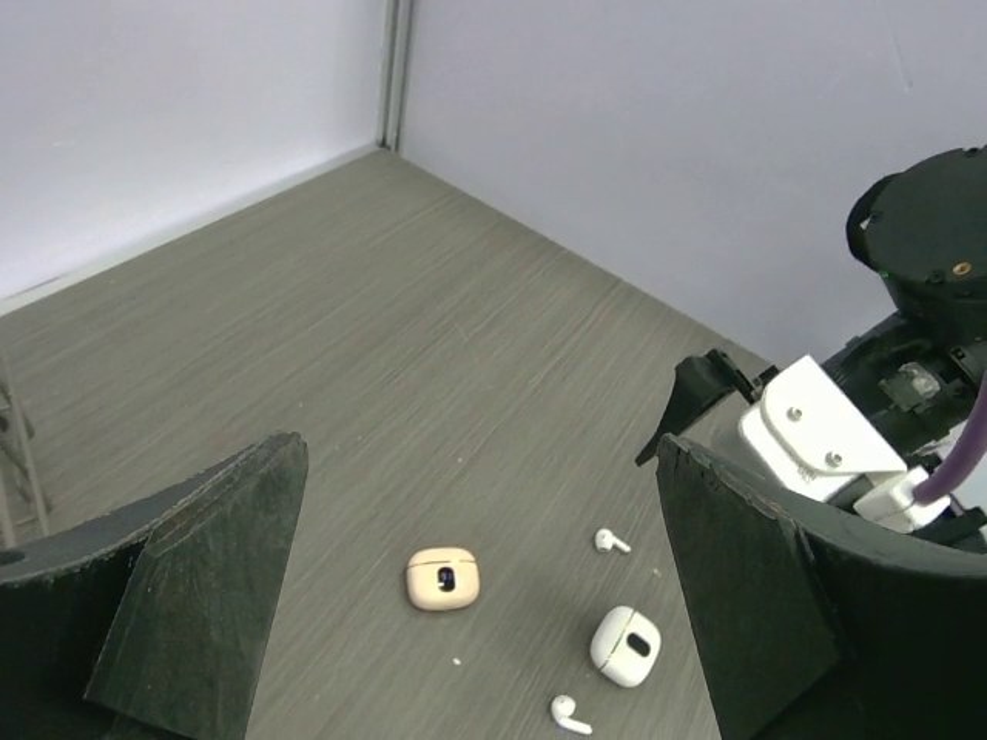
| the white charging case real width | 4.4 cm |
| real distance the white earbud @ (x=563, y=705) to the white charging case @ (x=625, y=646) | 6.1 cm |
| the white charging case observed depth | 43.5 cm |
| the white earbud @ (x=563, y=705) z distance from camera | 41.1 cm |
